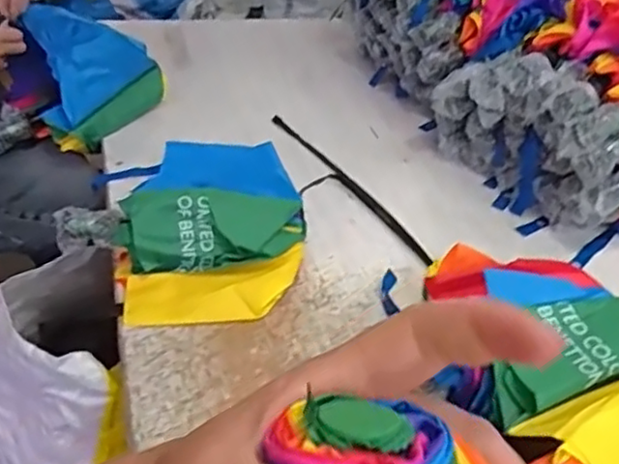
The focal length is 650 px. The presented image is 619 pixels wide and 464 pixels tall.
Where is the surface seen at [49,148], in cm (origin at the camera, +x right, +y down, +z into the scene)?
(-43.7, -14.1, 110.8)

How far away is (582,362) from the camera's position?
60.3cm

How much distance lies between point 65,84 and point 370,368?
99.9 cm

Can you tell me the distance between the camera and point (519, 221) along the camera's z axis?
39.18 inches

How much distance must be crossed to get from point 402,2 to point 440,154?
30.6 centimetres

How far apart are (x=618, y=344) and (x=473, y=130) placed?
521mm

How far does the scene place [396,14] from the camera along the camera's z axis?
1204 mm

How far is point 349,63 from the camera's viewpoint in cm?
142.9

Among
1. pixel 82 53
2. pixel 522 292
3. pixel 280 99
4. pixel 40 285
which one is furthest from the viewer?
pixel 280 99

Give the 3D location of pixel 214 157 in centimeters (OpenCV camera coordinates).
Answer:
(-13.4, -10.6, 92.6)

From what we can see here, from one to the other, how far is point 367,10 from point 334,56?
0.437ft

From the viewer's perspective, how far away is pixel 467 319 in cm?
18.4

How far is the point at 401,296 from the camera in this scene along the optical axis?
84.8 centimetres

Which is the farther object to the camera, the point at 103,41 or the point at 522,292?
the point at 103,41

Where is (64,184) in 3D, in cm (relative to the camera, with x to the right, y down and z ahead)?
(-40.4, -7.9, 108.5)

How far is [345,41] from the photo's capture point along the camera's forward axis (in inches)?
56.91

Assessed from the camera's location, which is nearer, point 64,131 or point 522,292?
point 522,292

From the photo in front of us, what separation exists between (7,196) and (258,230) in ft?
1.638

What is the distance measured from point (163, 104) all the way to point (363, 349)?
1.030 m

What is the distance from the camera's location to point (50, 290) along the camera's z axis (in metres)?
0.934

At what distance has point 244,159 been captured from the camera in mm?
906

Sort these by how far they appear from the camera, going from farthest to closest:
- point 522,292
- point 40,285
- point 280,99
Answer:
point 280,99 → point 40,285 → point 522,292
